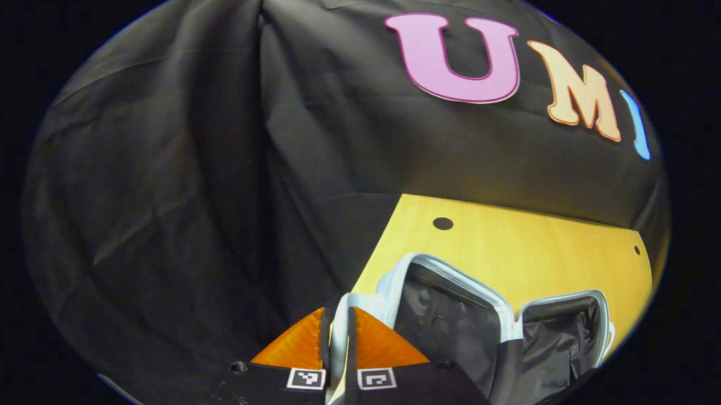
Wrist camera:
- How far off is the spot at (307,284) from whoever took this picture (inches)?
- Looks like 32.2 in.
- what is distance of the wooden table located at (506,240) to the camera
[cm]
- 41.5 cm, roughly.
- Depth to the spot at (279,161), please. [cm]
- Around 67.9 cm.
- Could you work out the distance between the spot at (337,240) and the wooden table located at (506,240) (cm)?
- My estimate is 61.0 cm.
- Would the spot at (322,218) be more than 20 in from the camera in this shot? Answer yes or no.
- Yes
